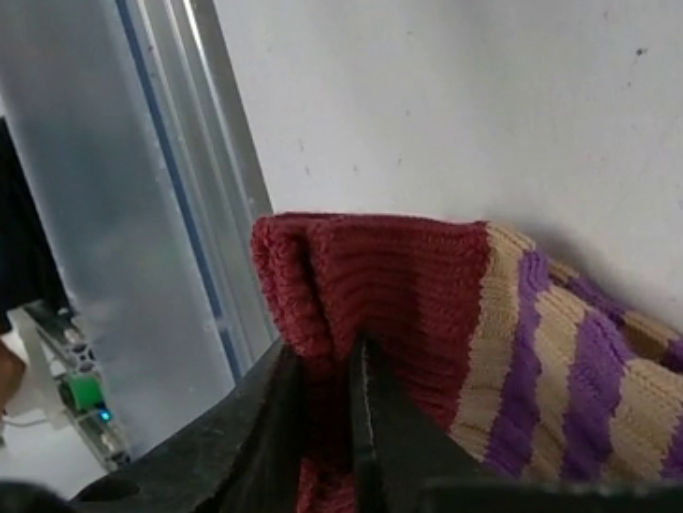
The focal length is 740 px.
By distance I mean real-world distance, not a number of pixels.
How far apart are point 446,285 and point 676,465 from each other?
4.9cm

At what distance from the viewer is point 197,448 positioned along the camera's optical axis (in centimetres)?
9.0

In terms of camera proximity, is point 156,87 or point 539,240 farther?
point 156,87

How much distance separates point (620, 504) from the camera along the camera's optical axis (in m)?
0.033

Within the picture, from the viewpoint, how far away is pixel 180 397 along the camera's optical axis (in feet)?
1.510

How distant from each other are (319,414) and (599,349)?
51mm

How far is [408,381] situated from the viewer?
0.462 ft

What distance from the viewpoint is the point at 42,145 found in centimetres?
60.8

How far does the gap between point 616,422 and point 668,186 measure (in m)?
0.039

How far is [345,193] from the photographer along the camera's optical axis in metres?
0.204

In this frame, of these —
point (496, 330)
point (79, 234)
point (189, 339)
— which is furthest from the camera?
point (79, 234)

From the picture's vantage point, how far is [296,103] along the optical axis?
21.2 centimetres

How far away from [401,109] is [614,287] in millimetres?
65

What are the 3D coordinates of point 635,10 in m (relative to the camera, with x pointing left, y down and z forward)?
(-0.045, -0.037, 0.111)

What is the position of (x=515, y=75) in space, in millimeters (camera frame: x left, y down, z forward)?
(-32, -33, 136)

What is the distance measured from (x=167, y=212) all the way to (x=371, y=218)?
227mm

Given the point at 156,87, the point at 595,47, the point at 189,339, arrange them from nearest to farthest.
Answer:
1. the point at 595,47
2. the point at 156,87
3. the point at 189,339

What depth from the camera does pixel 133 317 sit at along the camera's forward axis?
0.503 m

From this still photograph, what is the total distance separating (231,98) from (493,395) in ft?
0.494

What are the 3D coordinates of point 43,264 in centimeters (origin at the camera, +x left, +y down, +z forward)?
(43.9, 1.3, 108.9)

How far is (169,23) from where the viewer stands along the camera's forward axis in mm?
268

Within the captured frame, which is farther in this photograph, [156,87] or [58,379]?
[58,379]
